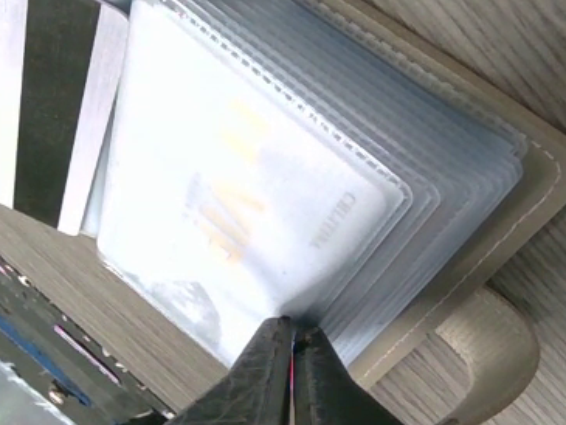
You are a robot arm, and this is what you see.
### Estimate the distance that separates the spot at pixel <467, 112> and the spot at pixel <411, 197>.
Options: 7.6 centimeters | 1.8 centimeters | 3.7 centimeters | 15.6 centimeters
1.8 centimeters

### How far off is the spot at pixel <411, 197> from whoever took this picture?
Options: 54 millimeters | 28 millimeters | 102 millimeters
102 millimeters

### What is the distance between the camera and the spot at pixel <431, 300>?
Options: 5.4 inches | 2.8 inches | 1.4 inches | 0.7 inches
5.4 inches

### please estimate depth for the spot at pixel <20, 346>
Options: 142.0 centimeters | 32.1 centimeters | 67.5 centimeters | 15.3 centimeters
32.1 centimeters

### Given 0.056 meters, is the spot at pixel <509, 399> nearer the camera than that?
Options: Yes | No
No

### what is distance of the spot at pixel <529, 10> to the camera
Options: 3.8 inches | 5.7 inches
3.8 inches

